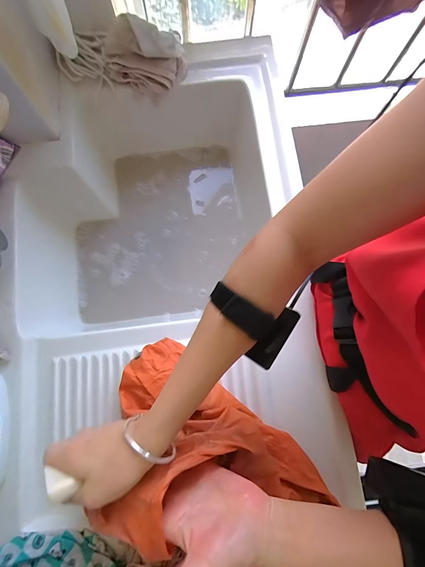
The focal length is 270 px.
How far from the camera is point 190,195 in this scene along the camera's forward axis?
63.3 centimetres

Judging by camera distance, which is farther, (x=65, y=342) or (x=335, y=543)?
(x=65, y=342)

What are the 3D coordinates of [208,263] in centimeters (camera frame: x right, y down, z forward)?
(-0.9, -4.3, 59.5)

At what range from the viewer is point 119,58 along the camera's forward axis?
1.566 feet

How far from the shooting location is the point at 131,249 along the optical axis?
60.9 cm

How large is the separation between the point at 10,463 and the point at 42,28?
2.022 feet

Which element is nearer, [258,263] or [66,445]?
[258,263]

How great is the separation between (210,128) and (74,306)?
482 mm

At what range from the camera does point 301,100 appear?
0.748 meters

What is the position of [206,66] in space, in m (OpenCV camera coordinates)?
(-0.011, -0.411, 0.521)

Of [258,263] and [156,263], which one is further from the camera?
[156,263]

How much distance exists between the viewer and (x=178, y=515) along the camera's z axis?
0.824ft

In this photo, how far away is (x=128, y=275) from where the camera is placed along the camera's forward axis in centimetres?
59.6

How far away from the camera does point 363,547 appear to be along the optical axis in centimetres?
23.5

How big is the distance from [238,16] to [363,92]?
0.379m

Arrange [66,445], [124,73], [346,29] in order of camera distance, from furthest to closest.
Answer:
[346,29] > [124,73] > [66,445]

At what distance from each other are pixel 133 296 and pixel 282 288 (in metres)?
0.422

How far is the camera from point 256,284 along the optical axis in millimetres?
230

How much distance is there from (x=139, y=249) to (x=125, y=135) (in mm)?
249

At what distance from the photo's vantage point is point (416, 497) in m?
0.258

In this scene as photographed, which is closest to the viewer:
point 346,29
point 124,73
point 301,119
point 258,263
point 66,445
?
point 258,263

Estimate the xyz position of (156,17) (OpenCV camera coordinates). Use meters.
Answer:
(-0.131, -0.626, 0.648)

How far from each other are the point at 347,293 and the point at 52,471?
364 mm
